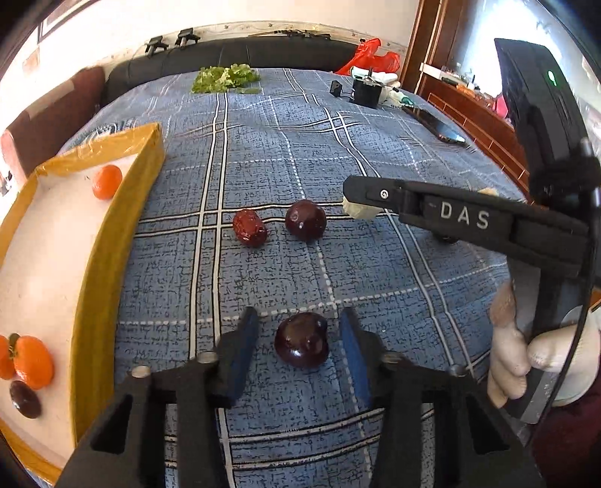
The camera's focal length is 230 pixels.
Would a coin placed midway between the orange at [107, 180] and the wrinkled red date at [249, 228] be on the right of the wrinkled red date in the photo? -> No
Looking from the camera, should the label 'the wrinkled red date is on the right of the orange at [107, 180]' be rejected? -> No
